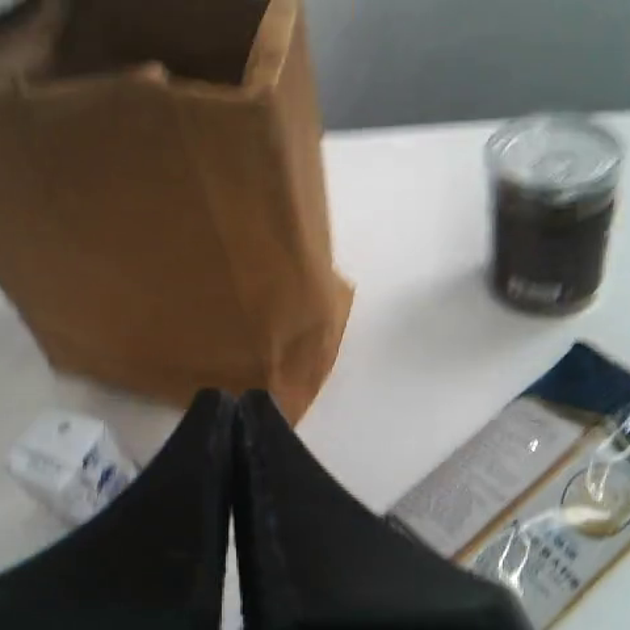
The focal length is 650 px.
Operator: Gripper-to-bag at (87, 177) alignment offset, please. (in meters)
Robot: left 0.069 m / up 0.011 m
Operator: How far forward is the bag, measured from the fingertips along where the gripper points (meters)?
Robot: about 0.226 m
